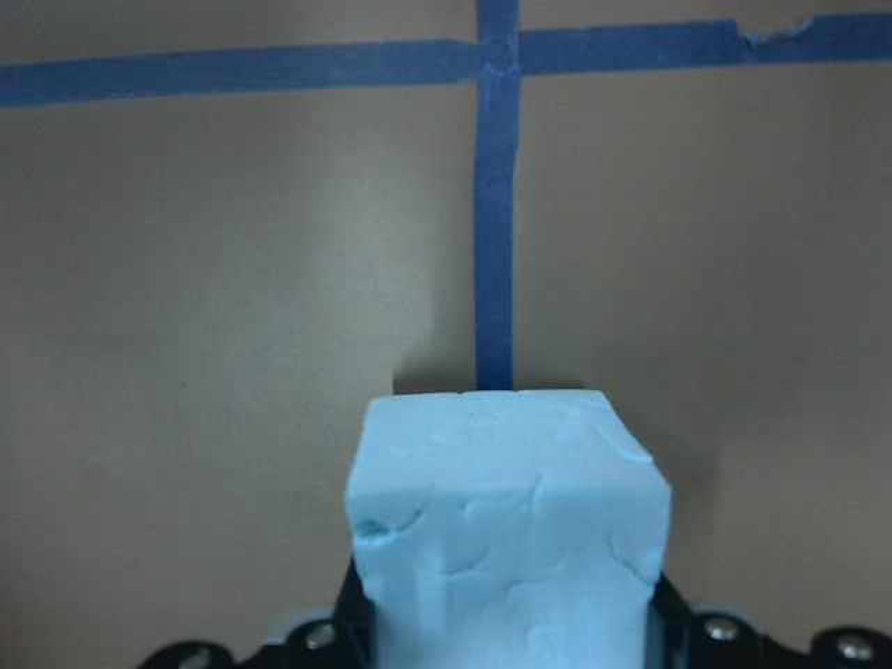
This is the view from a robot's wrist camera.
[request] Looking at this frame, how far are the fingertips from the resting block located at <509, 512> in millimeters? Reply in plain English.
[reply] 52mm from the fingertips.
